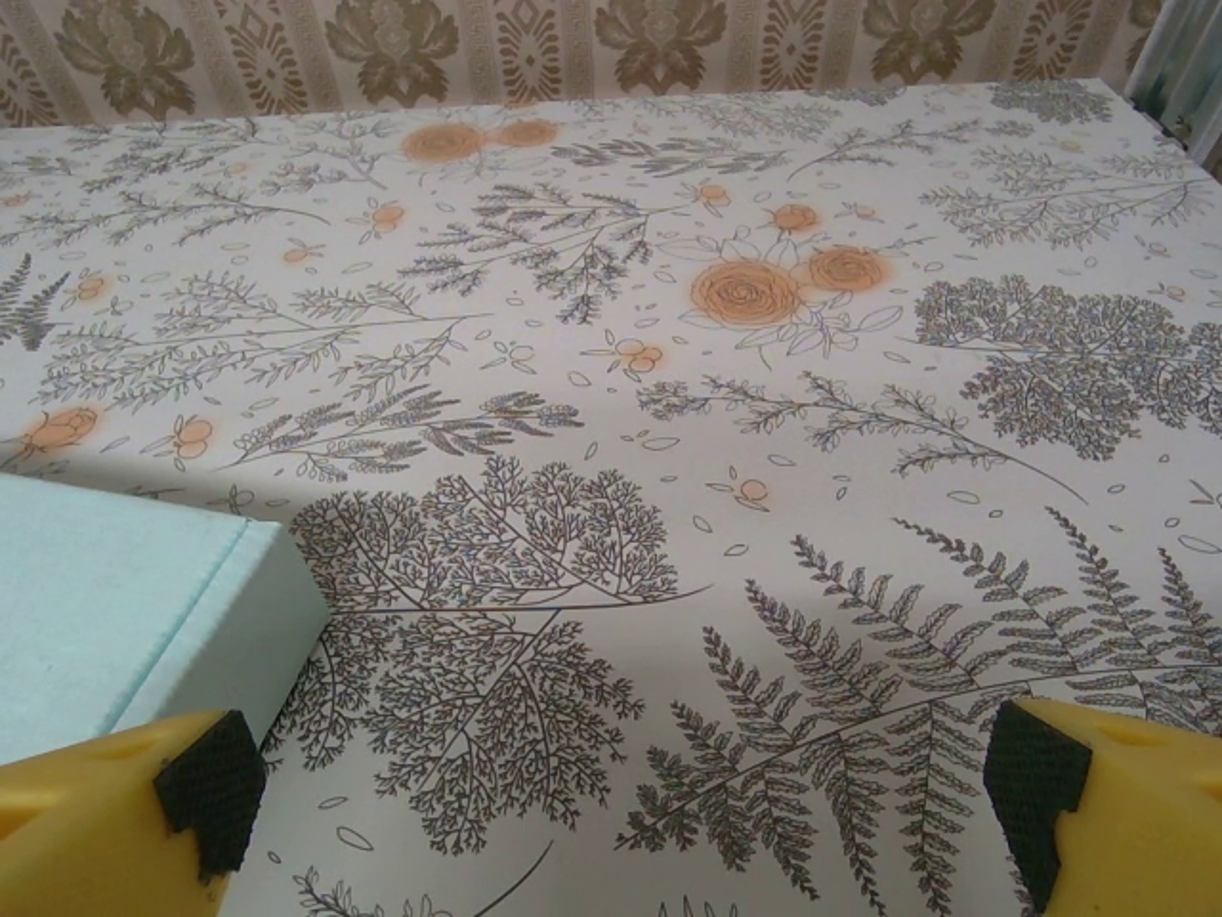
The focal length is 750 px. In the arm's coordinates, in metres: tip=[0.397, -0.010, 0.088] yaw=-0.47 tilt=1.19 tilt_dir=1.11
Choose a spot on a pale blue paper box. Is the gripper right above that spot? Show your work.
Pale blue paper box: at (146, 610)
Spot straight below the gripper: (636, 892)
Gap right in the picture ≈ -0.093 m
Gap up in the picture ≈ 0.040 m
Picture right, in the arm's axes = (cos(yaw), sin(yaw)) = (cos(-0.47), sin(-0.47)) = (0.892, -0.453)
Picture up, in the arm's axes = (-sin(yaw), cos(yaw)) = (0.453, 0.892)
Move = gap right × picture right + gap up × picture up = -0.093 × (0.892, -0.453) + 0.040 × (0.453, 0.892) = (-0.065, 0.078) m
Goal = tip + move = (0.397, -0.010) + (-0.065, 0.078) = (0.332, 0.068) m
Distance to move = √((-0.065)² + 0.078²) = 0.102 m
Lined up (within 0.02 m)? 0.102 ≥ 0.02, so no
